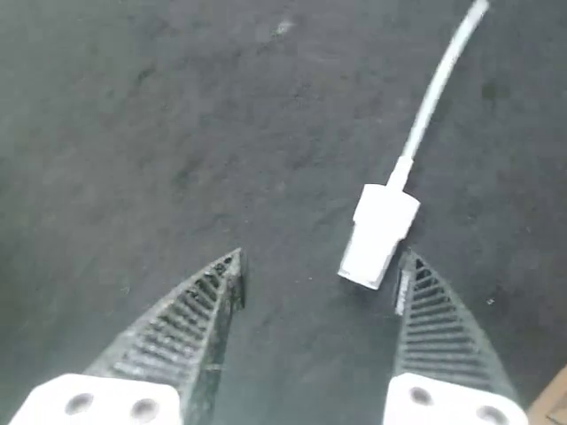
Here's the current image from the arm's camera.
Let me know the depth of the spot at pixel column 521, row 371.
15.5 centimeters

Depth comparison between the spot at pixel column 238, row 72 and the spot at pixel column 385, row 310: which is farther?
the spot at pixel column 238, row 72

What's the as-the-crow-flies distance from the spot at pixel column 531, row 321 to the spot at pixel column 431, row 127?
8.9 centimeters

Which sits further from the lens, the spot at pixel column 198, row 326 or the spot at pixel column 531, row 321?
the spot at pixel column 531, row 321

What's the depth of the spot at pixel column 143, row 153 in this frame?
20.6 centimeters

Give me the depth of the spot at pixel column 431, row 127.
18.1 centimeters

How far apart are the spot at pixel column 198, row 326 and the spot at pixel column 143, row 153 in real space, point to point?
13.2 centimeters

